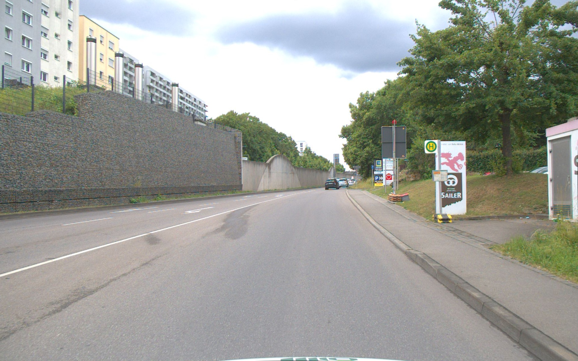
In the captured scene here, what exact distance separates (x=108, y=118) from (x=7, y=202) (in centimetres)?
952

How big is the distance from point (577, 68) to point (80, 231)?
1813 cm

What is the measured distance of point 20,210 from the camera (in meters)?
19.3

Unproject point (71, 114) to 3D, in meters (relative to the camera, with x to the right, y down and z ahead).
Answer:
(-11.84, -3.19, 25.91)

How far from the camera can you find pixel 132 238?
11901 millimetres

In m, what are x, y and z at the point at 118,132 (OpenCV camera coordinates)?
(-10.16, -2.47, 28.11)

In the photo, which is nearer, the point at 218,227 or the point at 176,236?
the point at 176,236

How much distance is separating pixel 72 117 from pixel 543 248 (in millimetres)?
24201

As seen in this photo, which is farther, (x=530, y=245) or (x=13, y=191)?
(x=13, y=191)

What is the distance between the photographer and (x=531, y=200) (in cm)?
1631

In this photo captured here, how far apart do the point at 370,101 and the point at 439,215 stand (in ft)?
193

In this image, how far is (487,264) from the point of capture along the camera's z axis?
760 centimetres

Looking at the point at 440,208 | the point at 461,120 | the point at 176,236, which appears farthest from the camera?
the point at 461,120

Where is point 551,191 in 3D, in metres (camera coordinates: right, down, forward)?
(7.75, 0.39, 14.61)

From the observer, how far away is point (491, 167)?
19556 mm

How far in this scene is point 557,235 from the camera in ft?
27.0

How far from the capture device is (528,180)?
1749 centimetres

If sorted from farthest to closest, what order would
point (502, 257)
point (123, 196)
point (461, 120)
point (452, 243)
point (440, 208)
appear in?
point (123, 196) > point (461, 120) > point (440, 208) > point (452, 243) > point (502, 257)

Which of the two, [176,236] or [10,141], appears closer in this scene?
[176,236]

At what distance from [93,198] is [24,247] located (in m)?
15.1

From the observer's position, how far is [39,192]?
20.5 meters

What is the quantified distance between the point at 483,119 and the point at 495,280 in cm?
1491

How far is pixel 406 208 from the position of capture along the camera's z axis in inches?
813
